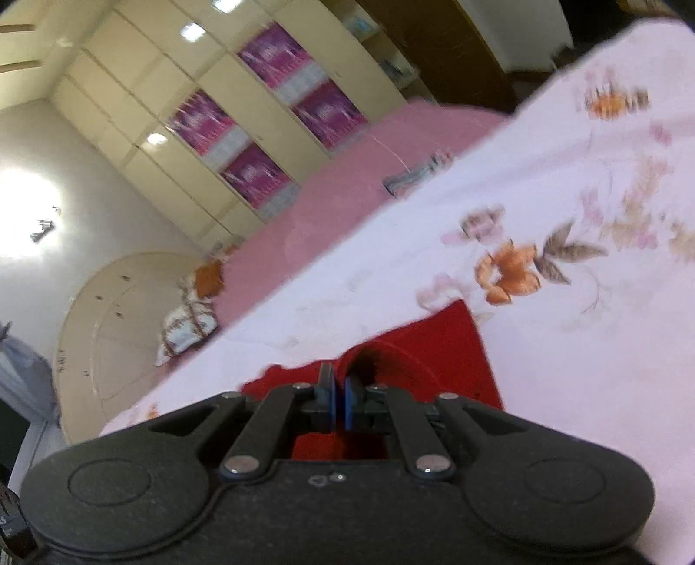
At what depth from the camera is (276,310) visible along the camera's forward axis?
40.9cm

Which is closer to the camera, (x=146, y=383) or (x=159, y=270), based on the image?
(x=146, y=383)

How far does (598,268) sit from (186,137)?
8.596ft

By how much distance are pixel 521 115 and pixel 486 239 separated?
218mm

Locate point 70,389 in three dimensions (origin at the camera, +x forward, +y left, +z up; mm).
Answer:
(1024, 1202, -413)

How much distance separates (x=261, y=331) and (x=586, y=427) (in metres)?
0.362

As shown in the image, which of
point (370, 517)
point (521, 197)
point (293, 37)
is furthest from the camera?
point (293, 37)

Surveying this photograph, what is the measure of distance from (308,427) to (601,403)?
139 mm

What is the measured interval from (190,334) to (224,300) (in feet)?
0.960

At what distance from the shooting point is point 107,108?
1.759 metres

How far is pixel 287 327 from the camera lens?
0.362 meters

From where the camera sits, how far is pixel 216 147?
215.2 cm

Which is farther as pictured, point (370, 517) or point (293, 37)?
point (293, 37)

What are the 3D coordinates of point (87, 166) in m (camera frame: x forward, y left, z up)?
(1.783, 1.951, 1.005)

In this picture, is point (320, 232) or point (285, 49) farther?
point (285, 49)

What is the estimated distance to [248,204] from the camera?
2446 millimetres

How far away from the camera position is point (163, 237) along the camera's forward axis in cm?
222.9

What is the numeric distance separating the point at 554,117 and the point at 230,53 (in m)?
2.374

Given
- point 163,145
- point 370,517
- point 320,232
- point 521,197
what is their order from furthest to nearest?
point 163,145, point 320,232, point 521,197, point 370,517

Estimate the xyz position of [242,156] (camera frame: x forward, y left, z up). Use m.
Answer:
(2.222, 0.743, 1.067)

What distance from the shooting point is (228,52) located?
173.2 centimetres

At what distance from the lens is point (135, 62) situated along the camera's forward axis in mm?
1601

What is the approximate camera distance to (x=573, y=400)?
4.97 inches
